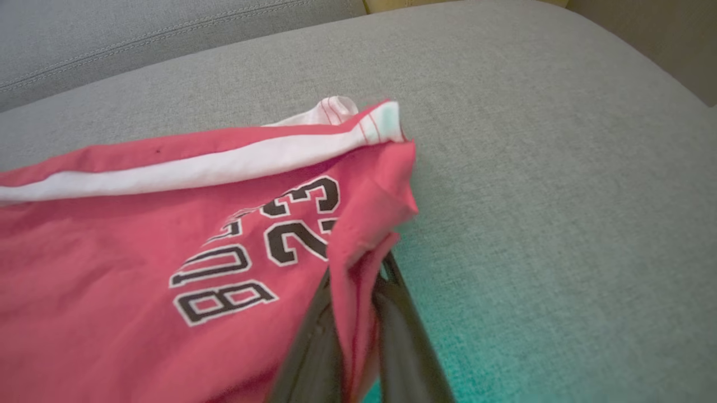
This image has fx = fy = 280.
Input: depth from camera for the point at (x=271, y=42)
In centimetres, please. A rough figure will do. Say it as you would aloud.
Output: Twenty-two centimetres.
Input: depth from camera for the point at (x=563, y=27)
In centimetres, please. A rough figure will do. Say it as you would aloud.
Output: Twenty-one centimetres.
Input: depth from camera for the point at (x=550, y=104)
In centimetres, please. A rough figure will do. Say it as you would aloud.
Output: Seventeen centimetres.
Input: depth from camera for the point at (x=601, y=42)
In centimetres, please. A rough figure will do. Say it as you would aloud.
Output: Twenty centimetres.
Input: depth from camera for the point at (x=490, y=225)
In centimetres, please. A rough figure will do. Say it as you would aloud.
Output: Thirteen centimetres.
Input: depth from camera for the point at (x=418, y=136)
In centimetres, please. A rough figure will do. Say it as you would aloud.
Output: Sixteen centimetres.
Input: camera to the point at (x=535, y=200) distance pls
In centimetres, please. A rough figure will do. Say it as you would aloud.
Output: Thirteen centimetres.
